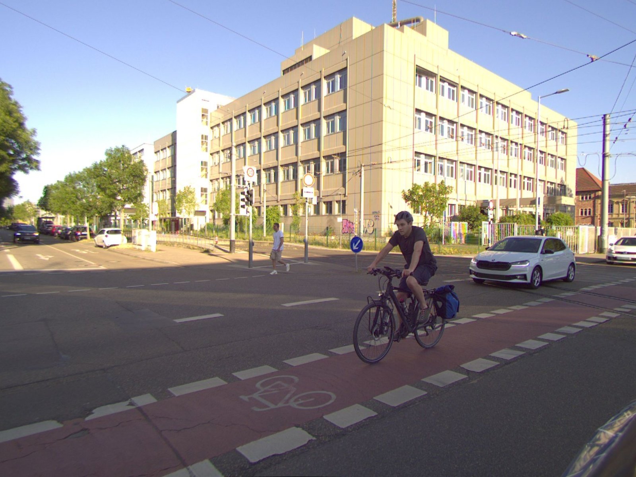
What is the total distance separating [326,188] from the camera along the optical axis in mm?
46961

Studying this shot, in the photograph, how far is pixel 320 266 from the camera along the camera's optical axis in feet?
52.4

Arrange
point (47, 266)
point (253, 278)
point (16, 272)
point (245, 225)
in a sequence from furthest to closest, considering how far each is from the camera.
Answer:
1. point (245, 225)
2. point (47, 266)
3. point (16, 272)
4. point (253, 278)

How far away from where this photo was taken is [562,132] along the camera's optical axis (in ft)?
240

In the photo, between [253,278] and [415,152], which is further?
[415,152]

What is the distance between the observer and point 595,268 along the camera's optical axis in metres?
16.9

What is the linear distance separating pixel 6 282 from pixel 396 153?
1447 inches

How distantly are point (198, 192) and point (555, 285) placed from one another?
6495cm

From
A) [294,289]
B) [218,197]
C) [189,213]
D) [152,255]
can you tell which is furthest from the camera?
[189,213]

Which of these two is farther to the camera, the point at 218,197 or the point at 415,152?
the point at 218,197

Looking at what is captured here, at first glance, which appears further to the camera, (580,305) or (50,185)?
(50,185)

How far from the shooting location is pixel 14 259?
60.2 feet

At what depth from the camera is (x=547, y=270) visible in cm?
1136

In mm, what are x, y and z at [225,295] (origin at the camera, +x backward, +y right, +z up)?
(-9294, -2221, -1298)

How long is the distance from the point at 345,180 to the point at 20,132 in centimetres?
3026

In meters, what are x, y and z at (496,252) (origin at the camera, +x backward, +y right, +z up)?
(-11.55, 5.04, -0.38)

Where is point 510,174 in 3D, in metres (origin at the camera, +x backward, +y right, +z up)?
(-59.35, 27.92, 9.04)

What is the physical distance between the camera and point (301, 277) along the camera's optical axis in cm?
1281

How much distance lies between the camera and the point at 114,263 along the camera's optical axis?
18.0 meters

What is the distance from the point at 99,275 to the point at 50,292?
12.8 ft

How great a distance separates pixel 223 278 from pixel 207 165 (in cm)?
6205

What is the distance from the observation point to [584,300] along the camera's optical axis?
9086 millimetres

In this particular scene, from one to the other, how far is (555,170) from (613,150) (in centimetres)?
4582
